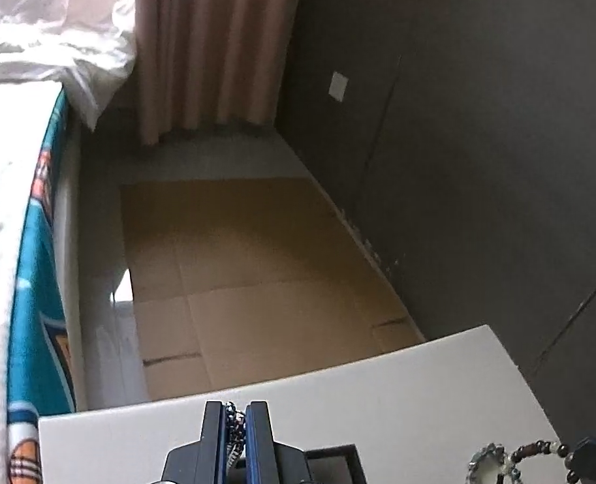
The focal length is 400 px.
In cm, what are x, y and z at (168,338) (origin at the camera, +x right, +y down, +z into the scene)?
(-27.6, 20.5, 80.8)

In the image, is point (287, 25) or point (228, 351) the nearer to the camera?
point (228, 351)

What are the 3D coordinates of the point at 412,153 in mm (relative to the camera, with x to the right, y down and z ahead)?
(306, -240, 1027)

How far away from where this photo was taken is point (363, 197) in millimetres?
1237

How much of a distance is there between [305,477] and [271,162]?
1.504m

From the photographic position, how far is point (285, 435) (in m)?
0.260

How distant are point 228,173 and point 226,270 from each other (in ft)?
1.632

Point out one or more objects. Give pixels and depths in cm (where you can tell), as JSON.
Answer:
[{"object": "dark grey wall", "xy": [525, 118], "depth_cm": 70.2}, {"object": "open black jewelry box", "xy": [352, 467], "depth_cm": 20.2}, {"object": "dark beaded chain", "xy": [234, 434]}]

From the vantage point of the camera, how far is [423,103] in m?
0.970

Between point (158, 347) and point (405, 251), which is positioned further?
point (405, 251)

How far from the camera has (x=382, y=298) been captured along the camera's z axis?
1.077 m

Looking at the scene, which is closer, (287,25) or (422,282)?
(422,282)

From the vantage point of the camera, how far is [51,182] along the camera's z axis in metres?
0.524

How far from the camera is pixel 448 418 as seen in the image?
305mm

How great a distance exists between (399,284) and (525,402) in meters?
0.764

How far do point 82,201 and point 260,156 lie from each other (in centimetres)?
71.1

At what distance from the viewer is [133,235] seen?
3.399 feet

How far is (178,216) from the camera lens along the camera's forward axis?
3.739ft
